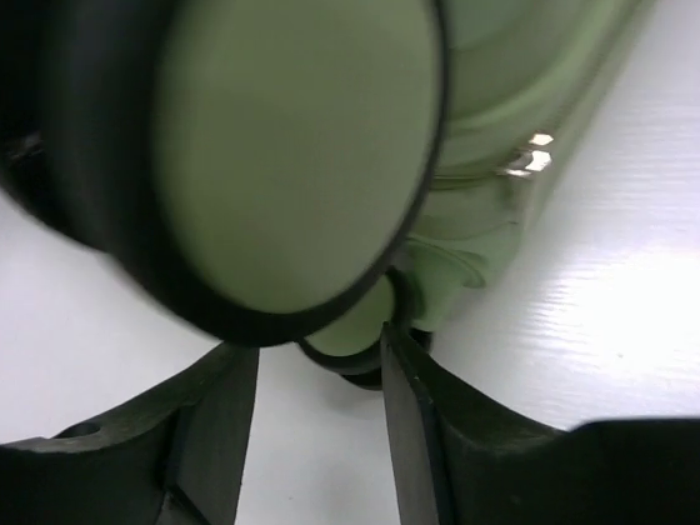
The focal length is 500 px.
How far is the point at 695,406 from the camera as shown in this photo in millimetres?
202

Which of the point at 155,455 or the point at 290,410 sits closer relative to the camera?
the point at 155,455

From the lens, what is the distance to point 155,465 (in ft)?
0.203

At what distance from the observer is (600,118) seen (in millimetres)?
269

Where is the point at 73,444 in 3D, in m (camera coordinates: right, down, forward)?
(-0.036, 0.023, 0.061)

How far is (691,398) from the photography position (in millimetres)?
203

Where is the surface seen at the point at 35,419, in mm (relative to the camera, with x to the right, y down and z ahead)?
(-188, 94, 283)

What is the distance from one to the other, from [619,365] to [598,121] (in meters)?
0.134

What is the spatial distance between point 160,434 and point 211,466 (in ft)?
0.074

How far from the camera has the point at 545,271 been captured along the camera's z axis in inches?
9.49

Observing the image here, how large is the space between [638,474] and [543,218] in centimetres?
24.1

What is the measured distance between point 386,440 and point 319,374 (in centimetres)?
4.7

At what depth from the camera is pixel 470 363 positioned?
233 mm

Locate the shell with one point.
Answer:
(534, 70)

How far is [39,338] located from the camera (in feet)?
1.006

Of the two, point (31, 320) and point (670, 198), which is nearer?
point (670, 198)

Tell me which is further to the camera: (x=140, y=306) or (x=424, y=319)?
(x=140, y=306)

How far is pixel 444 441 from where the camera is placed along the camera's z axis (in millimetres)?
67
